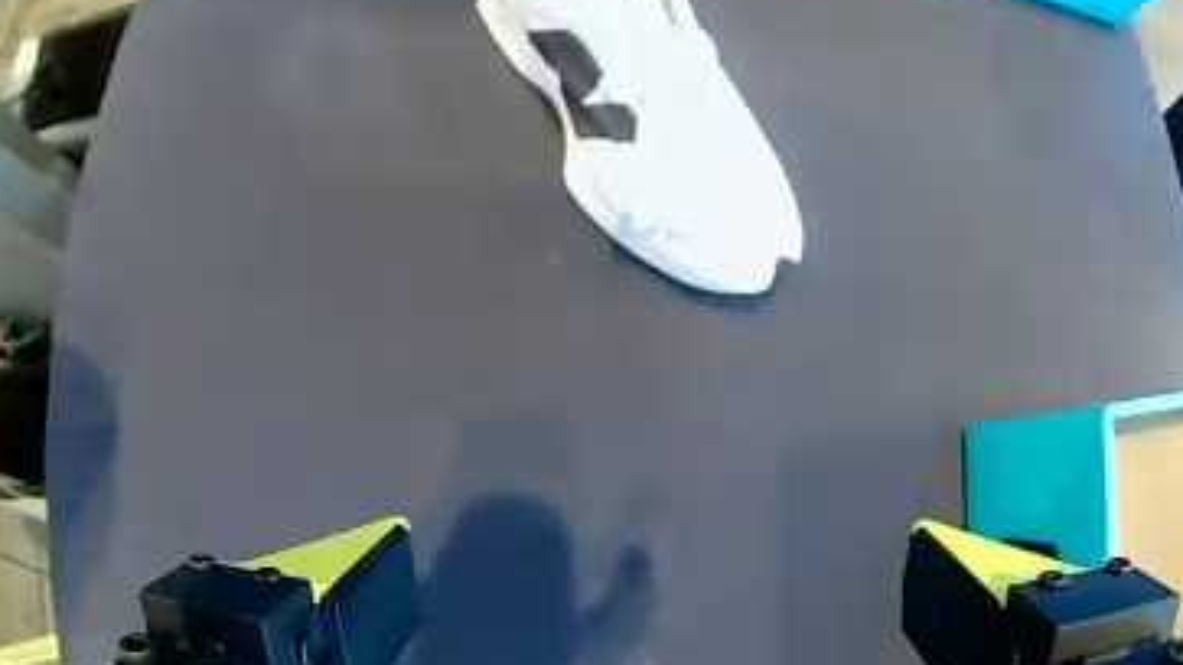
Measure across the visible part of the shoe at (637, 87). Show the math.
Actual span ≈ 10.8 cm
Edges: (561, 128), (711, 49)
Apparent span = √((711 − 561)² + (128 − 49)²) = 170 px
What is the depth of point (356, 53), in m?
0.428
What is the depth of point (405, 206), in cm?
41.0
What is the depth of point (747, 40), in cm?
48.9
